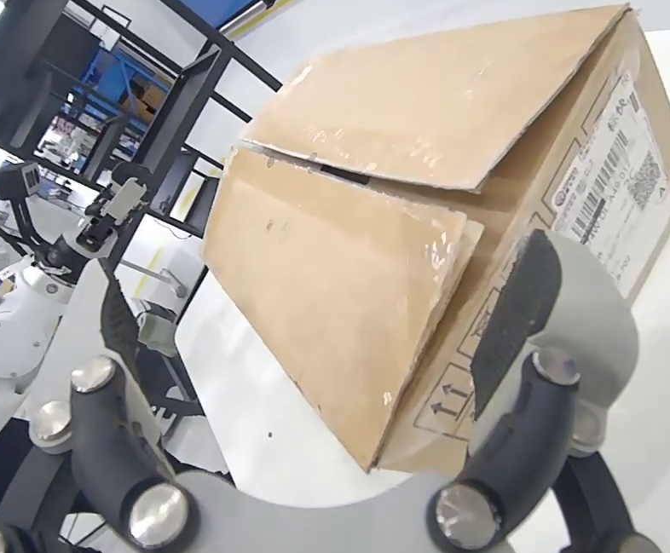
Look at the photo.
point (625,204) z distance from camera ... 8 in
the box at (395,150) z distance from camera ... 9 in
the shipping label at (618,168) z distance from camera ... 8 in
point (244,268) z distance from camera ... 13 in
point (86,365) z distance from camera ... 3 in
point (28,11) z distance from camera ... 24 in
